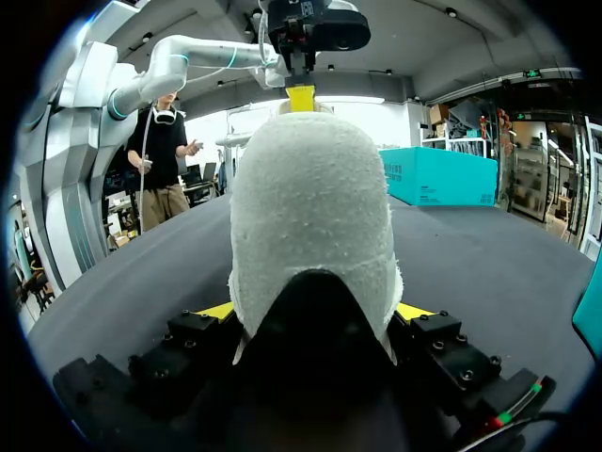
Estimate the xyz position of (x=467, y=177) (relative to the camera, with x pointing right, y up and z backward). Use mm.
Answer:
(381, 137, -379)

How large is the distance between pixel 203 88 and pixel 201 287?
234.19 inches

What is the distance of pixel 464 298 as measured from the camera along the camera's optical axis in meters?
0.124

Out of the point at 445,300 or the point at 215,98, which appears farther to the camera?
the point at 215,98

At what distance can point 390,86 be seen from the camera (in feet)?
12.553

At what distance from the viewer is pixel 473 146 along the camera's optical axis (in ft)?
7.703

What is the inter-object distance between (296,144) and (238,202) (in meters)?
0.025

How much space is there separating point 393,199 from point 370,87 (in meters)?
5.028

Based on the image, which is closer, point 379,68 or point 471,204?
point 471,204

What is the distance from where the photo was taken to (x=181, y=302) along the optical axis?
14.2 centimetres

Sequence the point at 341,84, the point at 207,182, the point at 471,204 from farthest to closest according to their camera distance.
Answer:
the point at 341,84, the point at 207,182, the point at 471,204

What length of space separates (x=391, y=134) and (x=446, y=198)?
4.777m

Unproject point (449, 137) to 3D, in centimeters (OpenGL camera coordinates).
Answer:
(266.8, 187.7, -297.5)

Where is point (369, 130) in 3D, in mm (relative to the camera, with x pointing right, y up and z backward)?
(1299, 2467, -4255)

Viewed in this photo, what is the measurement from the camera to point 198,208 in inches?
22.22

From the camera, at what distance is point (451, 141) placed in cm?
290.7

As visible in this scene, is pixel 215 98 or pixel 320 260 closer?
pixel 320 260

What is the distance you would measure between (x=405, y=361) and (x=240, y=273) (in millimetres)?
75

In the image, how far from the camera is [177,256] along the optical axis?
0.232 meters

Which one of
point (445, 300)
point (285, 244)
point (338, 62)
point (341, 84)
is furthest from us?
point (341, 84)

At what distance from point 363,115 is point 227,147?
3.721m

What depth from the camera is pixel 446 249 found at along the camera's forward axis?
21.0 centimetres

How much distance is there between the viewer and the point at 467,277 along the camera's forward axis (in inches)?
5.92
